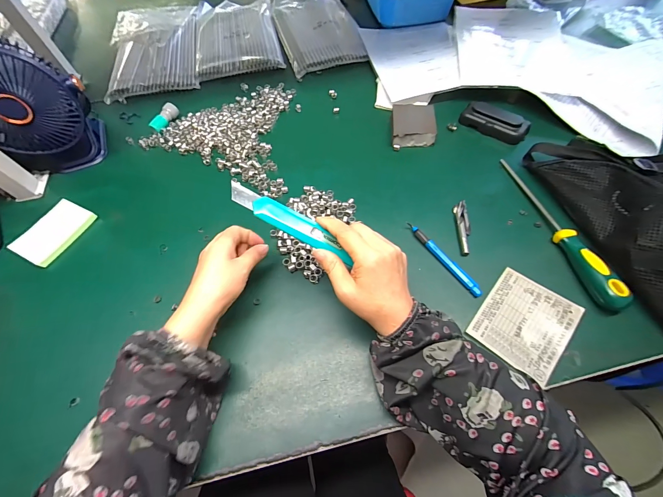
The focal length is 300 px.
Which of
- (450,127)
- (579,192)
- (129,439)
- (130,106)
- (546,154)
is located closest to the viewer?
(129,439)

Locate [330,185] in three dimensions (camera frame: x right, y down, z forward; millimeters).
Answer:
(-1, -100, 464)

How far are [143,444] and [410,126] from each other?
1.710 ft

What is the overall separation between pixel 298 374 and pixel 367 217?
8.93 inches

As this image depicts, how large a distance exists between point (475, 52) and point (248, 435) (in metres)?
0.757

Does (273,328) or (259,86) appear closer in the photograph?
(273,328)

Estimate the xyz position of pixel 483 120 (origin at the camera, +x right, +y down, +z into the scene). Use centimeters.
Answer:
(25.7, -21.7, 50.0)

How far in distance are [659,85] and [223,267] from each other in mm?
772

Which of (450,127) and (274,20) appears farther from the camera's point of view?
(274,20)

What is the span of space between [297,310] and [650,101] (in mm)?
676

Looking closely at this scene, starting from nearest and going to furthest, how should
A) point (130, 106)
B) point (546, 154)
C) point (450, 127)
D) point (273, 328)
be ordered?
point (273, 328)
point (546, 154)
point (450, 127)
point (130, 106)

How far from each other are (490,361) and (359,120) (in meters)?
0.446

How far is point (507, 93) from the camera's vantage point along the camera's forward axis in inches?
21.38

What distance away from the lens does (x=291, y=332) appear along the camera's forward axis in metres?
0.348

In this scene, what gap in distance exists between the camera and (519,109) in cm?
55.7

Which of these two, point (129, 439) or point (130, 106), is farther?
point (130, 106)

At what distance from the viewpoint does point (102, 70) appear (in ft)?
2.312

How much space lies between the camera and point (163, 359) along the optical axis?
24.8cm

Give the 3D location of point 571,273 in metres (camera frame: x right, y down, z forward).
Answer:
(0.298, 0.031, 0.367)

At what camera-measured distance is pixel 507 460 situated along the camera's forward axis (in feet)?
0.804

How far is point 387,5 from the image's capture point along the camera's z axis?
0.664 metres

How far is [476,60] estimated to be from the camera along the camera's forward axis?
1.897ft

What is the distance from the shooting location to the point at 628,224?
1.146 feet
